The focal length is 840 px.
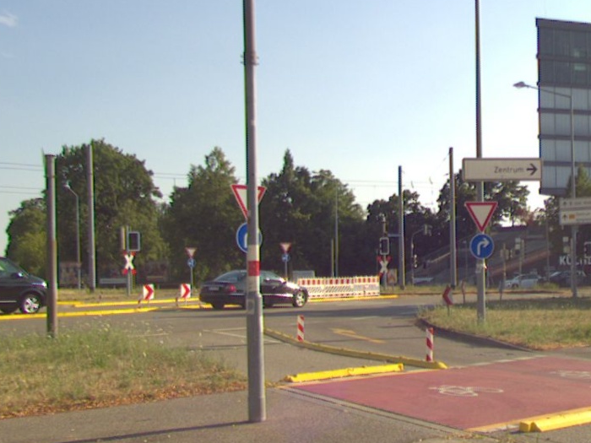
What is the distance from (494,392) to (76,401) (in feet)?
15.5

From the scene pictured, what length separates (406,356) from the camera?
14802 mm

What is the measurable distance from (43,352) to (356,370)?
495 cm

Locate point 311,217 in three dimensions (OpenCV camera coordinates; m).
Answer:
(1.74, -0.35, 78.73)

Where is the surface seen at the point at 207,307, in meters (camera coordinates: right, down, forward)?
(-3.13, 3.10, 31.50)

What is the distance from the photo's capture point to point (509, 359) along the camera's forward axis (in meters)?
14.0

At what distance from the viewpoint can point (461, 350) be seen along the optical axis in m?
15.9

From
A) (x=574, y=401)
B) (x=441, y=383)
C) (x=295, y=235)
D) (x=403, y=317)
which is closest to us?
(x=574, y=401)

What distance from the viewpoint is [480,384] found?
10.4 meters

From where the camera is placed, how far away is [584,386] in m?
10.2

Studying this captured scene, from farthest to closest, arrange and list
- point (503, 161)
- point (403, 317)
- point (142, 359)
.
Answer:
point (403, 317), point (503, 161), point (142, 359)

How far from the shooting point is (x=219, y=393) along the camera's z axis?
1021 cm

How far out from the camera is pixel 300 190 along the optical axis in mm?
75961

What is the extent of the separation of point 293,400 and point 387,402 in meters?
1.11

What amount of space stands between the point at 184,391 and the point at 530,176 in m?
12.4

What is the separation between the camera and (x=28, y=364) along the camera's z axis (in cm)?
1239

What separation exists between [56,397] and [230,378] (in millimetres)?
2168

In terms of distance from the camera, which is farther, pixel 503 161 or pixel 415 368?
pixel 503 161

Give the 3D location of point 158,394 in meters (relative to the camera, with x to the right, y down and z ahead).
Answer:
(-1.56, 1.97, 10.00)

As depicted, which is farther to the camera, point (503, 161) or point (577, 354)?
point (503, 161)

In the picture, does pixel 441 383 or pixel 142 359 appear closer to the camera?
pixel 441 383

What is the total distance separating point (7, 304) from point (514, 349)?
18394mm

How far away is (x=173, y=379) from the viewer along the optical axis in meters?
10.6
